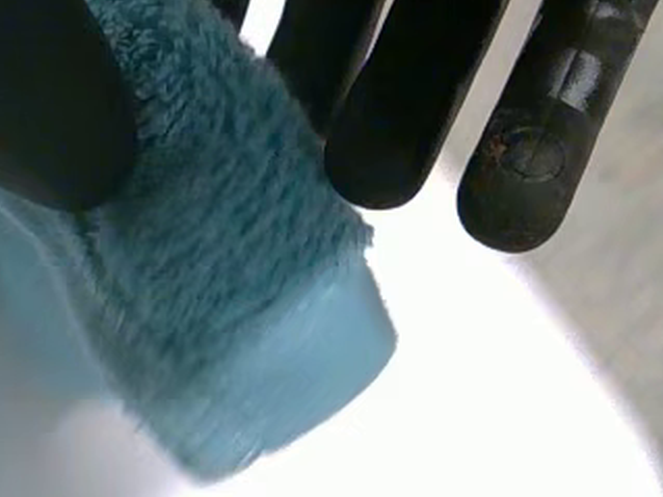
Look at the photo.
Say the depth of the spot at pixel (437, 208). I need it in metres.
The camera is 0.632 metres from the spot at pixel (437, 208).
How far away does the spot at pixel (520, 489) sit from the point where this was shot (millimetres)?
514 millimetres or so.
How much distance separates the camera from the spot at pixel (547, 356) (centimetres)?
It's 65.2 centimetres away.
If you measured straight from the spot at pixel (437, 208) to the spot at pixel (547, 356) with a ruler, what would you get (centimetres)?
Close to 14.4 centimetres.
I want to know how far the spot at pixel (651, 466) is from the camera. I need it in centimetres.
Roughly 68.7 centimetres.
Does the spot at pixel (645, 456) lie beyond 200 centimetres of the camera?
no
